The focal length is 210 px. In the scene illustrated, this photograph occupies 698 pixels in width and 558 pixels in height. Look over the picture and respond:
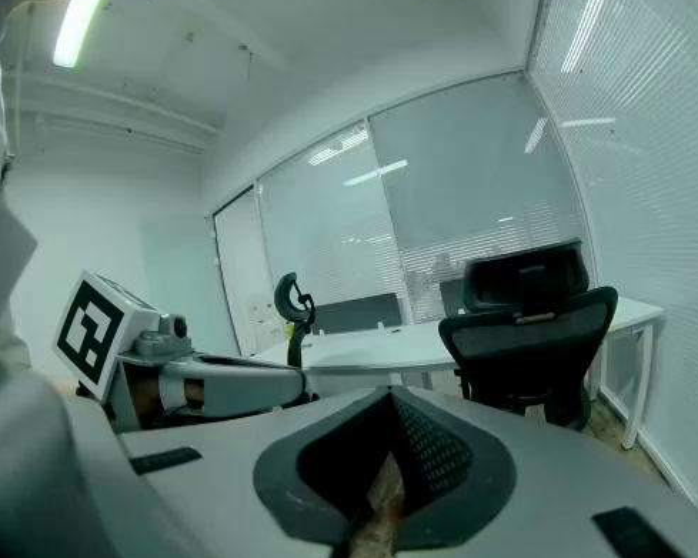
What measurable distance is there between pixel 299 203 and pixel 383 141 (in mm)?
871

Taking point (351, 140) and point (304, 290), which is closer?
point (351, 140)

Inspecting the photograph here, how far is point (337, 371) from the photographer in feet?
3.415

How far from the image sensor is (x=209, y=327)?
2.399 meters

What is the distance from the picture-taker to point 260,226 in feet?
6.840

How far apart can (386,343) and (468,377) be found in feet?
1.950

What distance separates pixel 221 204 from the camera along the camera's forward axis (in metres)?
2.447

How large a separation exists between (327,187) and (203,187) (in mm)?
2177

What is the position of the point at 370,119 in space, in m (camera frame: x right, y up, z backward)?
(0.126, 1.253, -1.460)

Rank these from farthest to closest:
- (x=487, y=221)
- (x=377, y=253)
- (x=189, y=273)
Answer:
(x=189, y=273), (x=377, y=253), (x=487, y=221)

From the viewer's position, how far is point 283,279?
0.751 m

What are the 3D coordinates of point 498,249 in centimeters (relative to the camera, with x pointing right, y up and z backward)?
(91.7, 19.0, -112.4)

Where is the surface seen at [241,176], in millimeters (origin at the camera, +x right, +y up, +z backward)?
(-1227, 1132, -2233)

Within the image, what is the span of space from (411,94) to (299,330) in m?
1.749

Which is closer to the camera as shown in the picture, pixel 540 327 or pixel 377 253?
pixel 540 327

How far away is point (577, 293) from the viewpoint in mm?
348

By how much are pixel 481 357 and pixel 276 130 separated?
252.6 centimetres

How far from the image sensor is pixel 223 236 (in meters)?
2.532

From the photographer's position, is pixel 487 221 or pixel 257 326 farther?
pixel 257 326

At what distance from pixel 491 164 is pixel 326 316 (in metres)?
1.643

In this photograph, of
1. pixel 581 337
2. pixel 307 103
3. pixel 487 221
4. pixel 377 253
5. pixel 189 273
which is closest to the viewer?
pixel 581 337

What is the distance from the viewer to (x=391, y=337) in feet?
4.148

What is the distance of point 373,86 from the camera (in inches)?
55.98
